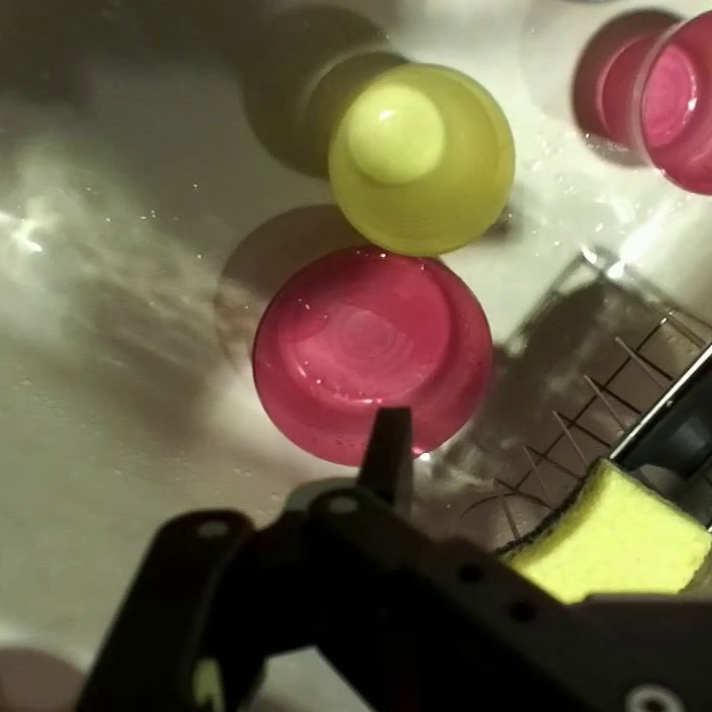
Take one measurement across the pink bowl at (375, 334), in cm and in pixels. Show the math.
Actual size ≈ 12.4 cm
Edges: (253, 374), (489, 332)
Size in pixels = √((489 − 253)² + (374 − 332)²) = 240 px
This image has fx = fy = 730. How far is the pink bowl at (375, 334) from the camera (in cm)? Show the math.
Distance from the camera = focal length × actual size ÷ size in pixels = 730 × 12.4 ÷ 240 = 37.7 cm
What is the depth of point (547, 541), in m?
0.29
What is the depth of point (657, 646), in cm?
8.6
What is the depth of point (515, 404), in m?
0.44
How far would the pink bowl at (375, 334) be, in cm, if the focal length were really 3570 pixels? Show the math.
Distance from the camera = focal length × actual size ÷ size in pixels = 3570 × 12.4 ÷ 240 = 184.4 cm
